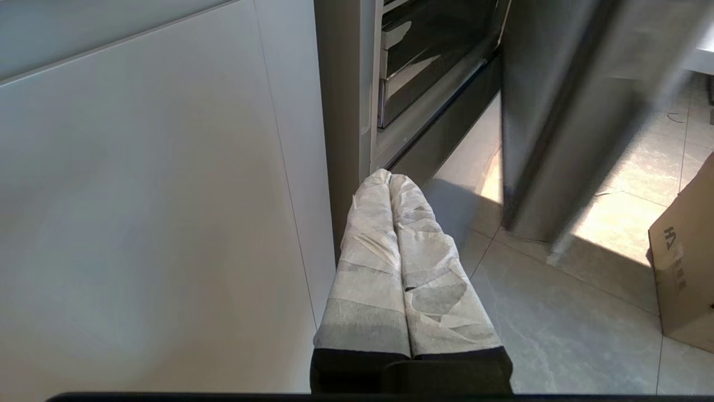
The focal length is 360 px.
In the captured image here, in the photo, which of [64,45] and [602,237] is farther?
[602,237]

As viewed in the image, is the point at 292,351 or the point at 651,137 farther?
the point at 651,137

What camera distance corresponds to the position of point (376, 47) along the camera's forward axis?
367 mm

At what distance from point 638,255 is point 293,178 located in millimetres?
1418

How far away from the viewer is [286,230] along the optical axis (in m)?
0.420

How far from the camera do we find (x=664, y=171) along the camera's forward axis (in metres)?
1.554

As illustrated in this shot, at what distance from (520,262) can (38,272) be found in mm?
1344

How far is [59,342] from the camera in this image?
240mm

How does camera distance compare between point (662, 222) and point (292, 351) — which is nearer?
point (292, 351)

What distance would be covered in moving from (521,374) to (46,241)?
3.839 feet

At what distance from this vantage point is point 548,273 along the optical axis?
126.3 centimetres

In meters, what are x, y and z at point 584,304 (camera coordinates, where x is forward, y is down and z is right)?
(1.185, 0.319, 0.750)

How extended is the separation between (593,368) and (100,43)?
1333 millimetres

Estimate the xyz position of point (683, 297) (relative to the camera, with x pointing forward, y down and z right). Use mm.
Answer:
(1051, 265, 957)

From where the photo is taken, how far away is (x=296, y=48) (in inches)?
12.26

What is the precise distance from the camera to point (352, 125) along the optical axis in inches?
16.72

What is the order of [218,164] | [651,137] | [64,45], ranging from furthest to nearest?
[651,137]
[218,164]
[64,45]

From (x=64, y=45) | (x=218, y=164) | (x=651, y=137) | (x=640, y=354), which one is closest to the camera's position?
(x=64, y=45)

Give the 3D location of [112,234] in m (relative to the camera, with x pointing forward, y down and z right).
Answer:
(0.241, 0.018, -0.164)

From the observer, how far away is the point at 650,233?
1.305 metres

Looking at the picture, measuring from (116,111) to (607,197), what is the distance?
66.49 inches

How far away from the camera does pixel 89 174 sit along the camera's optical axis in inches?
8.42

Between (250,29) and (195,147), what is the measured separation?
0.095 metres
